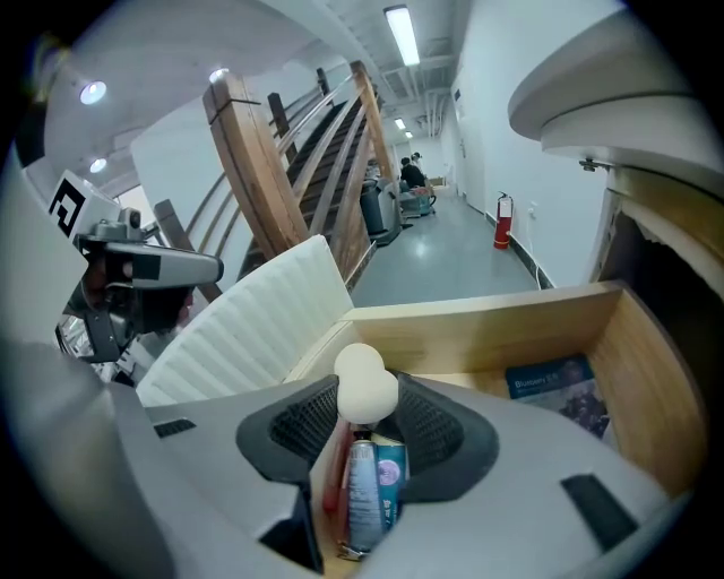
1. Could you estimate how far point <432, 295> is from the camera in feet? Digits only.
3.7
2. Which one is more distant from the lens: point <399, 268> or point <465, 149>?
point <465, 149>
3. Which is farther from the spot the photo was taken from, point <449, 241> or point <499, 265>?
point <449, 241>
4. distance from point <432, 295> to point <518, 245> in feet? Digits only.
3.0
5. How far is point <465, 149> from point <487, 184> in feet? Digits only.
3.8
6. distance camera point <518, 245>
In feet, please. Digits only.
3.7
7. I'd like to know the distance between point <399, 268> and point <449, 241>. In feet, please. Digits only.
2.4
